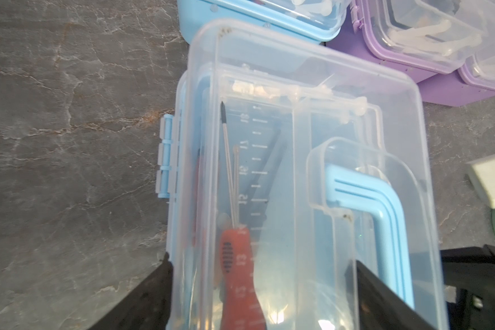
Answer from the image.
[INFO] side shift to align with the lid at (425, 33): 7.0 inches right
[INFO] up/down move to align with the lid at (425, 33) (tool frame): 4.5 inches up
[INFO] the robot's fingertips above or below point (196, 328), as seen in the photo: above
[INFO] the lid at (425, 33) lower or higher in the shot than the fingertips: higher
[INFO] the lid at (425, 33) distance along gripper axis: 6.7 inches
